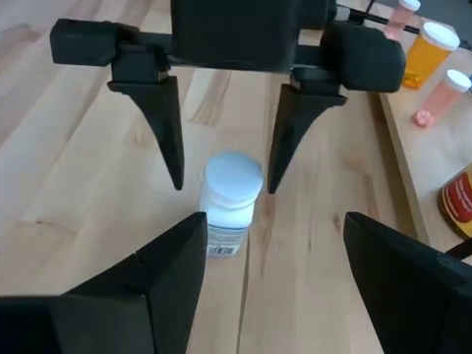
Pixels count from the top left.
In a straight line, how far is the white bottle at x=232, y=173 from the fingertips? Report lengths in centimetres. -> 10.4 cm
